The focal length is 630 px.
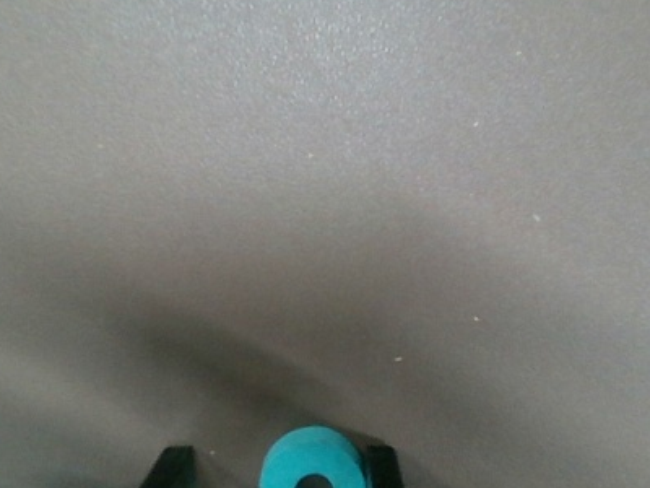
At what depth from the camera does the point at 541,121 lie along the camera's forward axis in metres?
0.14

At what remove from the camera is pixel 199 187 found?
5.53 inches

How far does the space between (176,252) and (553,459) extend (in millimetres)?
103

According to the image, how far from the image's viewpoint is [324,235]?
0.469 ft

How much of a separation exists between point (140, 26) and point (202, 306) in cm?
6.3

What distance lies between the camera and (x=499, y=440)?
0.498 ft

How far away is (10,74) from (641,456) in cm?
17.1

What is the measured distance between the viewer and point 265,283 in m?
0.14

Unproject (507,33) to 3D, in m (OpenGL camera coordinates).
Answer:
(0.040, 0.046, -0.137)

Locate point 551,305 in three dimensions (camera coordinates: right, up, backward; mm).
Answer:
(53, -14, -147)

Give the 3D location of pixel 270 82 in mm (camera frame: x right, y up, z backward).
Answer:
(-12, 35, -137)

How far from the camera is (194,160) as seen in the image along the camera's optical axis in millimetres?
140

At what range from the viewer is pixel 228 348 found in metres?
0.15

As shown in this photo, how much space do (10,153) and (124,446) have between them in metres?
0.07

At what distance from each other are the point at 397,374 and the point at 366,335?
0.01 m

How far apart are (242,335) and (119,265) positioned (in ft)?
0.11

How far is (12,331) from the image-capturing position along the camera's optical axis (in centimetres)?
14.4

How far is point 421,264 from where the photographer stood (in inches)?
5.70
